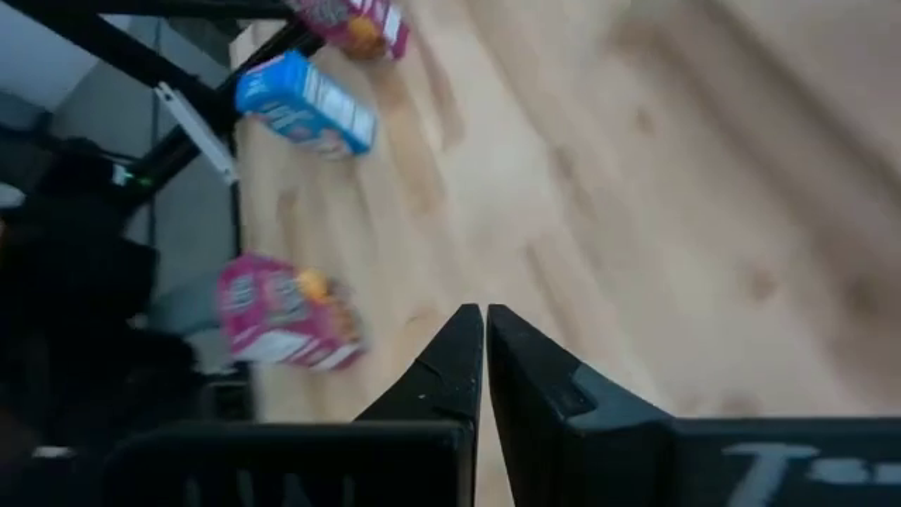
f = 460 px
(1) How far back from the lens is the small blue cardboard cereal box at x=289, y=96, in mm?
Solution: approximately 415 millimetres
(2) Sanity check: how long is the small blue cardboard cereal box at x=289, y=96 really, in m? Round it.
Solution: approximately 0.13 metres
